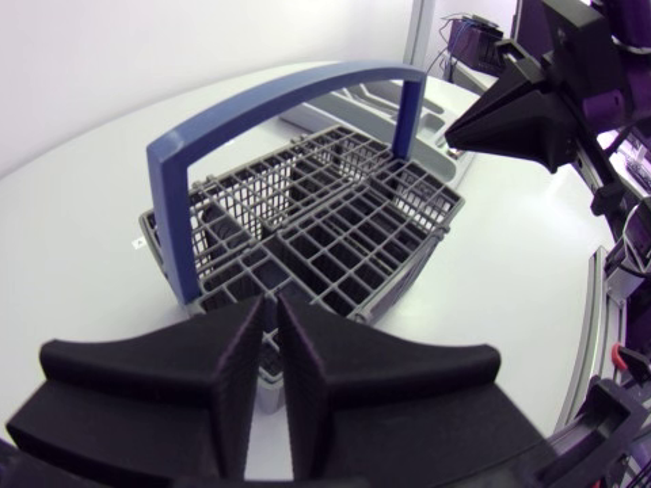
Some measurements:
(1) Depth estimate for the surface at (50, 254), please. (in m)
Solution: approx. 0.269 m
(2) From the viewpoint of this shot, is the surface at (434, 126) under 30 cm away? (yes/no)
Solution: no
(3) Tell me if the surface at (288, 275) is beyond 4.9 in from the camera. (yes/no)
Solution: yes
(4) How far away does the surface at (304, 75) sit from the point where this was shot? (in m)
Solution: approx. 0.126 m
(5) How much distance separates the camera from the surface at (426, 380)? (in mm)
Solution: approx. 43 mm
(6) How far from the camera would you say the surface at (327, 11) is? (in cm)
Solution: approx. 75.6 cm
